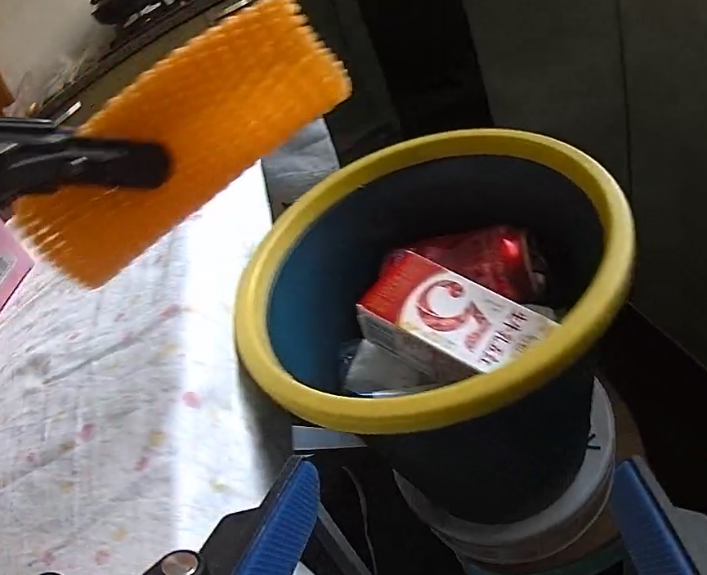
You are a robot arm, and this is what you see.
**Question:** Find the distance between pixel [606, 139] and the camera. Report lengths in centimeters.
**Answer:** approximately 67.0 centimeters

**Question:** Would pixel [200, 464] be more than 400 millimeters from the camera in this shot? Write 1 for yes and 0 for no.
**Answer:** 0

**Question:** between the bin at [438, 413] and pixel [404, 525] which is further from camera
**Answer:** pixel [404, 525]

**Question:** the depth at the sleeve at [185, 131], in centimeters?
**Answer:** approximately 18.3 centimeters

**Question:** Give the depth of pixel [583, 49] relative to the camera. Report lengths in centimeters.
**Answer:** approximately 60.0 centimeters

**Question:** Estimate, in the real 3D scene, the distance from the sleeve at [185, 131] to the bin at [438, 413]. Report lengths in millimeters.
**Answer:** approximately 152 millimeters

